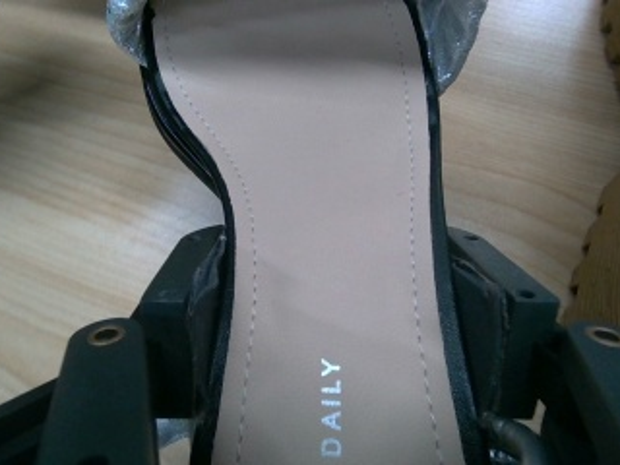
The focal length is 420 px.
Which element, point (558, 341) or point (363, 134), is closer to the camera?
point (558, 341)

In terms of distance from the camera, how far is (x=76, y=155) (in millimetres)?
197

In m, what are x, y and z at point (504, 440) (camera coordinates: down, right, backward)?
(0.031, 0.029, -0.064)

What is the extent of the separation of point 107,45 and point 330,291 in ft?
0.712

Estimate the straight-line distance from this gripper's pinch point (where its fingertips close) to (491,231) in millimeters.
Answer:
86

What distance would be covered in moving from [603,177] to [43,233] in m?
0.237

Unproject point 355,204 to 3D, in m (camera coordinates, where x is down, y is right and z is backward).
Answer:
(-0.006, 0.009, -0.088)

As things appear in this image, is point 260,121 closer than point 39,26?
Yes

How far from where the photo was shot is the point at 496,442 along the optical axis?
0.065m

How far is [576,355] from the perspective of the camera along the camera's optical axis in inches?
2.51

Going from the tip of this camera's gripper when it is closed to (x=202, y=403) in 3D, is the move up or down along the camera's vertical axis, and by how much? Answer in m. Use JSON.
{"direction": "down", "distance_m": 0.021}

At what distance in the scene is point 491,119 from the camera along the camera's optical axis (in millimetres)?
185

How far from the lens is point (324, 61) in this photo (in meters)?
0.102

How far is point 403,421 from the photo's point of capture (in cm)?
6.6

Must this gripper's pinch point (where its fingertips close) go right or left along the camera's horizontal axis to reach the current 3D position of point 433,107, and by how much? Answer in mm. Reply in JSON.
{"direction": "right", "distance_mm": 24}

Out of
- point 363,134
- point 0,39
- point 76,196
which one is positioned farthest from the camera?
point 0,39

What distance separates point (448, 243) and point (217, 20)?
8.3cm

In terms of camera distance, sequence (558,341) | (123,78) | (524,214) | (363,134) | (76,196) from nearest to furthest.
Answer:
(558,341) → (363,134) → (524,214) → (76,196) → (123,78)

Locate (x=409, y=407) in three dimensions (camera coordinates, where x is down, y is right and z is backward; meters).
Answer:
(0.028, 0.016, -0.067)

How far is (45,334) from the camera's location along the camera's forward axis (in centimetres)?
16.4

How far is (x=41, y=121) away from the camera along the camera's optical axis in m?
0.208

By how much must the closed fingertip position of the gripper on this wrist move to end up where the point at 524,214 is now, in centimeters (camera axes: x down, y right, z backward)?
(-1.6, 8.0, -5.5)

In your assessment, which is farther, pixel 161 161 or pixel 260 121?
pixel 161 161

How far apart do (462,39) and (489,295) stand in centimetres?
6.1

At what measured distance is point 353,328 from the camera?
0.075 meters

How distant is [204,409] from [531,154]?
16.5 centimetres

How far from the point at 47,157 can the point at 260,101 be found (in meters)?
0.153
